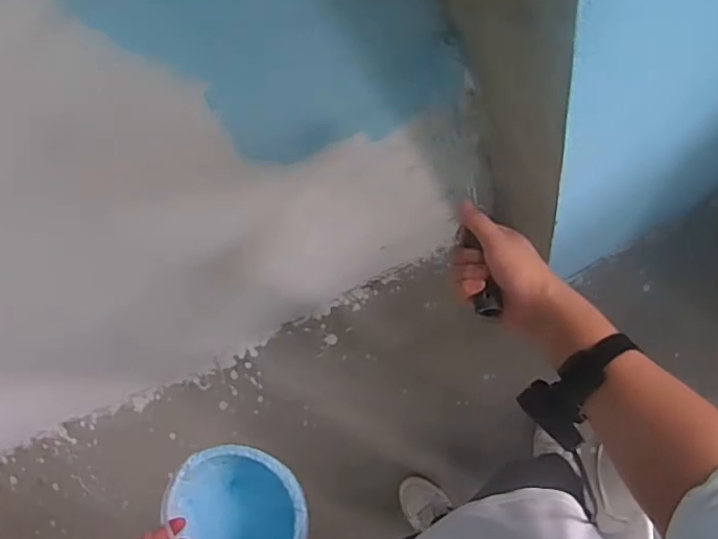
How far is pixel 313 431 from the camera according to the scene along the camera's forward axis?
1536mm

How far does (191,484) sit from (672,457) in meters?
0.563

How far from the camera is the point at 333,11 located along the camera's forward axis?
20.71 inches

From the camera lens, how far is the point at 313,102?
65.4 cm

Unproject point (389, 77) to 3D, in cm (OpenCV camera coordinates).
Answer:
(3.3, -20.5, 67.0)

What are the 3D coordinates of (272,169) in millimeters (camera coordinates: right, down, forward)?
(-106, -121, 780)

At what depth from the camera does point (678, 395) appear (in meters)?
0.418

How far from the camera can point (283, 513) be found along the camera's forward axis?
71.4 centimetres

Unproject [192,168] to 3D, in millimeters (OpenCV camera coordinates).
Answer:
(-181, -108, 681)

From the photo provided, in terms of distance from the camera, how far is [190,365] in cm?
159.7

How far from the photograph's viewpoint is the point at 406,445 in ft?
4.831

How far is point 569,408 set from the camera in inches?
20.69

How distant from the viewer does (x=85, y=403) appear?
159.6 cm
